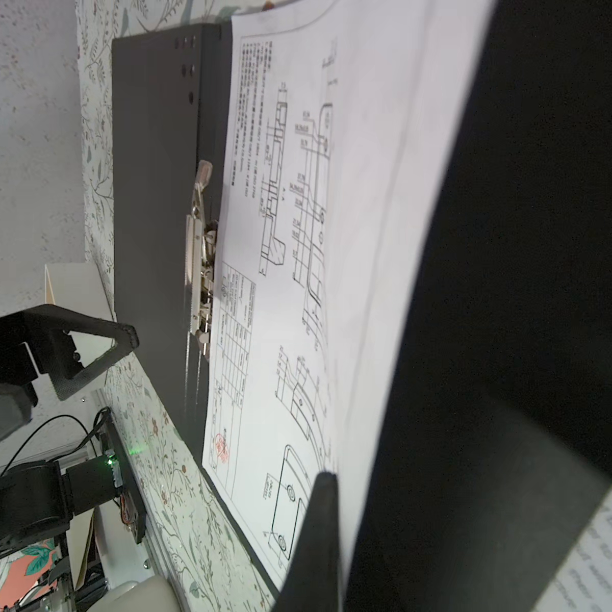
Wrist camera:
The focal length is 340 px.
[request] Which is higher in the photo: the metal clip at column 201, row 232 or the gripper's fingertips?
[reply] The metal clip at column 201, row 232 is higher in the photo.
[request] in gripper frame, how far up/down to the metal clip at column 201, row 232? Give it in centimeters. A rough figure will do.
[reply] The up/down move of the end effector in its own frame that lines it up with the metal clip at column 201, row 232 is 3 cm up.
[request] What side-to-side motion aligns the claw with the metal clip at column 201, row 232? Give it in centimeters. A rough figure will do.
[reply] The lateral shift required before the jaws line up with the metal clip at column 201, row 232 is 8 cm to the left.
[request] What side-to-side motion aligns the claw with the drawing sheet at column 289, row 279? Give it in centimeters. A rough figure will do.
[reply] The lateral shift required before the jaws line up with the drawing sheet at column 289, row 279 is 2 cm to the left.
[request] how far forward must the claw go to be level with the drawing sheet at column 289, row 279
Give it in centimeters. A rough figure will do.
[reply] Only counting the approach direction, the drawing sheet at column 289, row 279 is forward of the fingertip plane by 10 cm.
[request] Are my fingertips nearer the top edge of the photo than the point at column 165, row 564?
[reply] Yes.
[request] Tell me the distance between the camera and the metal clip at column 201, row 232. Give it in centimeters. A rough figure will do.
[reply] The scene depth at the metal clip at column 201, row 232 is 20 cm.
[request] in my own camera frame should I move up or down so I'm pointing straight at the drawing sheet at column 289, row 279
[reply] In image space, the end effector points at the drawing sheet at column 289, row 279 after moving up.
